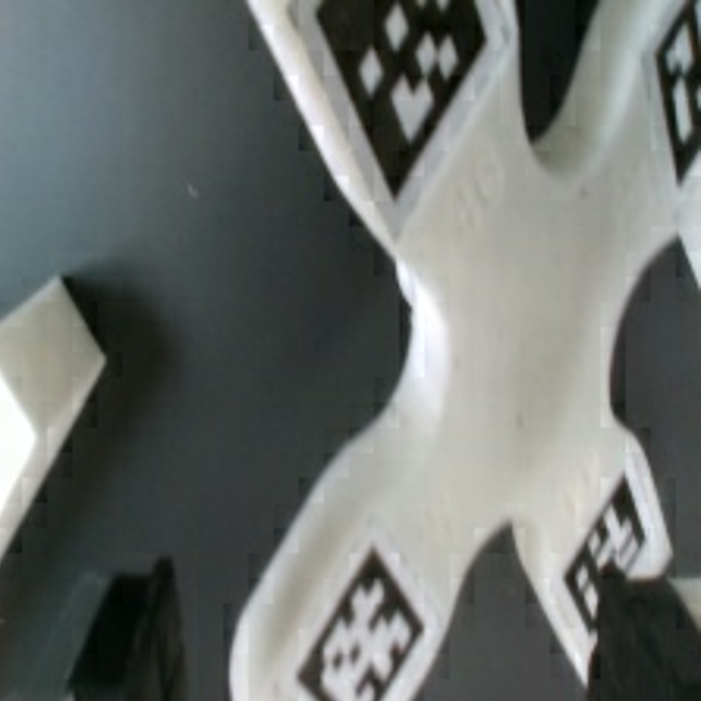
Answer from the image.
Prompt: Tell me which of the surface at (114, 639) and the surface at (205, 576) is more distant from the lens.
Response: the surface at (205, 576)

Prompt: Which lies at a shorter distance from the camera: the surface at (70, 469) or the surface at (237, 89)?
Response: the surface at (237, 89)

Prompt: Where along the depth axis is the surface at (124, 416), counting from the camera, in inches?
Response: 6.3 inches

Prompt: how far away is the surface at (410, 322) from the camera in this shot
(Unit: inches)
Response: 5.3 inches

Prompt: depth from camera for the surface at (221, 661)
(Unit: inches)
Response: 6.9 inches

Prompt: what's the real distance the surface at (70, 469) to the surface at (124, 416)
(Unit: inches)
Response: 1.0 inches

